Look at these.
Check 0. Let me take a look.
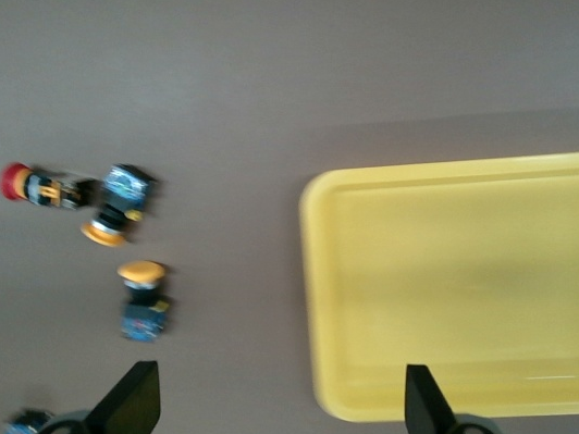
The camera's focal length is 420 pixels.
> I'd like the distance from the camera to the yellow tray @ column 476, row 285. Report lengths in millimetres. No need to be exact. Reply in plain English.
The range from the camera to the yellow tray @ column 476, row 285 is 416 mm.
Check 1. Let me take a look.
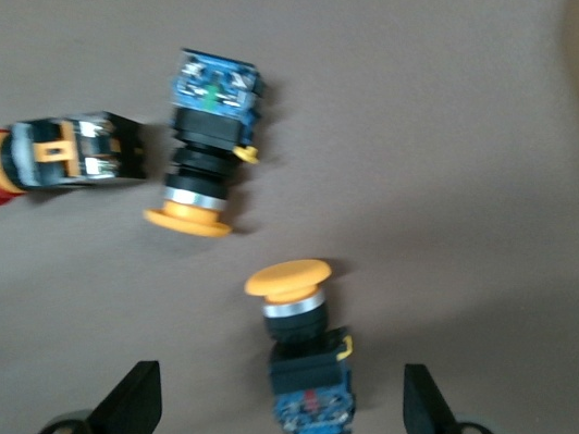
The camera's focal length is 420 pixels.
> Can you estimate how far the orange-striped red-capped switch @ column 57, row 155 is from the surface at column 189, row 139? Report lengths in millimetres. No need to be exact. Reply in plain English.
The surface at column 189, row 139 and the orange-striped red-capped switch @ column 57, row 155 are 58 mm apart.
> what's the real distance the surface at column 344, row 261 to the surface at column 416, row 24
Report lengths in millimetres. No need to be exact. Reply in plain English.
Straight-line distance, the surface at column 344, row 261 to the surface at column 416, row 24: 120 mm.
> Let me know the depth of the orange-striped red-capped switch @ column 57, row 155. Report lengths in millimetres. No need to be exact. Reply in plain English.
Looking through the camera, the orange-striped red-capped switch @ column 57, row 155 is about 187 mm away.
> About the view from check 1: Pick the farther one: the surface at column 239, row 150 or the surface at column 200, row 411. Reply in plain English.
Of the surface at column 239, row 150 and the surface at column 200, row 411, the camera is farther from the surface at column 200, row 411.
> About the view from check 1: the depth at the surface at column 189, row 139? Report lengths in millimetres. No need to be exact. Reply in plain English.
The estimated depth of the surface at column 189, row 139 from the camera is 186 mm.
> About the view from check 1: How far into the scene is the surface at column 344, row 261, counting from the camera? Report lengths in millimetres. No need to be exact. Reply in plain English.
The surface at column 344, row 261 lies at roughly 210 mm from the camera.
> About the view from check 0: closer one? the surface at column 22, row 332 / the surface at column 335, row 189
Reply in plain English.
Of the surface at column 22, row 332 and the surface at column 335, row 189, the one in front from the camera's view is the surface at column 335, row 189.
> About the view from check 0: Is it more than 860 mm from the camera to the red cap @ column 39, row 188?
nope
